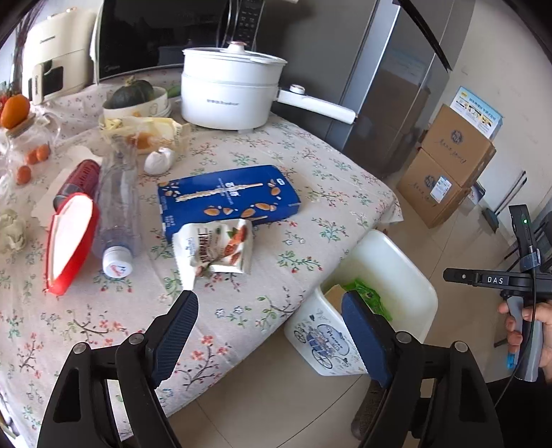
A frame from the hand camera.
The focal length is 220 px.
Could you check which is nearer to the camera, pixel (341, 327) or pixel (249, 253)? pixel (249, 253)
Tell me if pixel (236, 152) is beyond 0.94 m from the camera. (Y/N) N
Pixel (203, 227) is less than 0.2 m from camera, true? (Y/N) N
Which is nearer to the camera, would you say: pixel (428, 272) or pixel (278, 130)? pixel (278, 130)
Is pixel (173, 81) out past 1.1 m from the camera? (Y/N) N
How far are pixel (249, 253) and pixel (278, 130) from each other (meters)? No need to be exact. 0.42
